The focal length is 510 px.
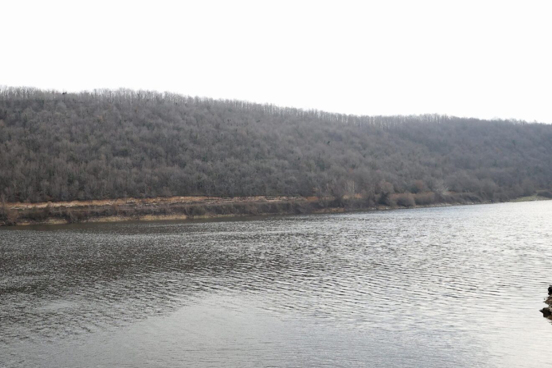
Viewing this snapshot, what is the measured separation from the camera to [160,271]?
107 feet

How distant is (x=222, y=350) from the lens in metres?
16.7

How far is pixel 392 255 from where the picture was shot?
38696 millimetres

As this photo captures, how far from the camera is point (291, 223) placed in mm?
79201

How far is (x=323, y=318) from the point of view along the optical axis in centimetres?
2081

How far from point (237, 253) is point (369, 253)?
9.96 metres

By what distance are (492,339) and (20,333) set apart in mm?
16375

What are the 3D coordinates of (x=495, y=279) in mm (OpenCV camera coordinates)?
(11021, 4839, 28886)

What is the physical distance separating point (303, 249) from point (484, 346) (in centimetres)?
2670

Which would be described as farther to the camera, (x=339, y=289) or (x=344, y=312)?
(x=339, y=289)

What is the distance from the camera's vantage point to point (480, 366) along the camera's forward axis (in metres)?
15.4

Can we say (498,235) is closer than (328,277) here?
No

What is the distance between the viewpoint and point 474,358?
16.1 metres

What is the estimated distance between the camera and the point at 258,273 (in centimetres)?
3180

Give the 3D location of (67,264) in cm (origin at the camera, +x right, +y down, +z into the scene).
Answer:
(-1530, 591, 3613)

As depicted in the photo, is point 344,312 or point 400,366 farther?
point 344,312

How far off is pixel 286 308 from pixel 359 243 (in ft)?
85.8

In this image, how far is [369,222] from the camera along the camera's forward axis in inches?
3072

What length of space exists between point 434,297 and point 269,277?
930 cm

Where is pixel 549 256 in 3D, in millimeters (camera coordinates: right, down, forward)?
(17292, 4604, 36766)

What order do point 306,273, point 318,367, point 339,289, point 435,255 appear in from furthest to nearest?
point 435,255 > point 306,273 > point 339,289 > point 318,367

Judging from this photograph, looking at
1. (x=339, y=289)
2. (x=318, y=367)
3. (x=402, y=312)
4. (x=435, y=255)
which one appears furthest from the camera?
(x=435, y=255)

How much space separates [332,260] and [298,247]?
28.6 ft
